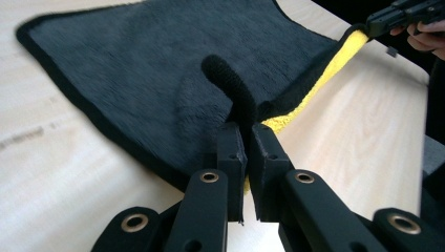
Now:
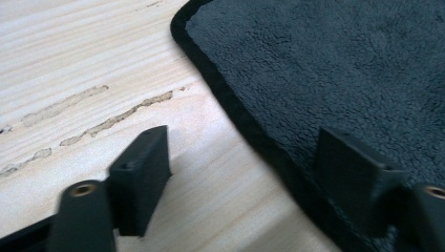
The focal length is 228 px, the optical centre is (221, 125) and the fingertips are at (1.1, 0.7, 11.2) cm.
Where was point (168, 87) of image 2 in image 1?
[38, 125]
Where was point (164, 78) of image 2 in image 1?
[33, 117]
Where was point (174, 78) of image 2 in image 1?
[43, 115]
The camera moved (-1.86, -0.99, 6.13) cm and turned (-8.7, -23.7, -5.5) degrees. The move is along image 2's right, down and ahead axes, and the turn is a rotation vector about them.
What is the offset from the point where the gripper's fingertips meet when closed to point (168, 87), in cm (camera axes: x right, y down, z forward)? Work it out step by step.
Match in image 1: (38, 125)
Lens distortion: small
With the camera's turn undone = (38, 125) rotated by (8.7, 23.7, 5.5) degrees = (160, 83)
Parallax in x = 160 − 168 = -8 px, too small to triangulate
Depth ≈ 12.9 cm
Right of the camera = (x − centre x) × depth / focal length = (168 − 221) × 12.9 / 228 = -3.0 cm
Down from the camera = (y − centre y) × depth / focal length = (87 − 125) × 12.9 / 228 = -2.1 cm
Offset = (right, down, depth) − fingertips = (-3.0, -2.1, 12.9) − (1.1, 0.7, 11.2) = (-4.1, -2.8, 1.7) cm
Would the fingertips close on that exact spot? no
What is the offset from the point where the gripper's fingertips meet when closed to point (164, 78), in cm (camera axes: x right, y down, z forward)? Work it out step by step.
Match in image 1: (33, 117)
Lens distortion: small
With the camera's turn undone = (33, 117) rotated by (8.7, 23.7, 5.5) degrees = (157, 76)
Parallax in x = 157 − 164 = -7 px, too small to triangulate
Depth ≈ 13.2 cm
Right of the camera = (x − centre x) × depth / focal length = (164 − 221) × 13.2 / 228 = -3.3 cm
Down from the camera = (y − centre y) × depth / focal length = (78 − 125) × 13.2 / 228 = -2.7 cm
Offset = (right, down, depth) − fingertips = (-3.3, -2.7, 13.2) − (1.1, 0.7, 11.2) = (-4.4, -3.4, 2.0) cm
Would the fingertips close on that exact spot? no
